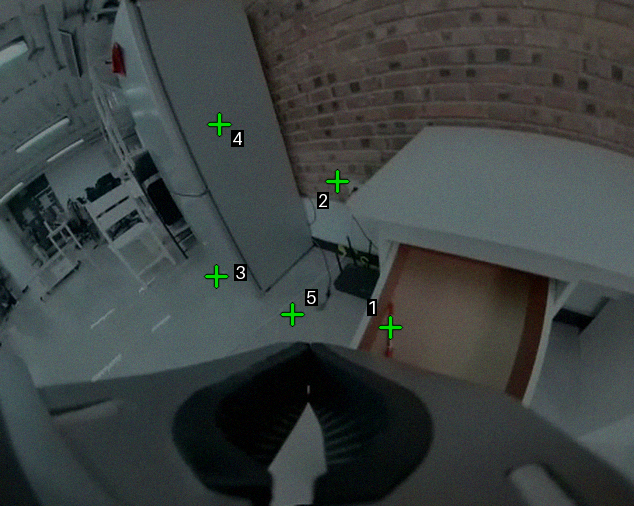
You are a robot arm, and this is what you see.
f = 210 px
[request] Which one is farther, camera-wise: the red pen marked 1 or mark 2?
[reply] mark 2
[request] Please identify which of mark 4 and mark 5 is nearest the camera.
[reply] mark 4
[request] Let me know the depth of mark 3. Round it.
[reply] 59 inches
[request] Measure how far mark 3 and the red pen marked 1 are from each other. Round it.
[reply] 55 inches
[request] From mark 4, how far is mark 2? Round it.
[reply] 25 inches
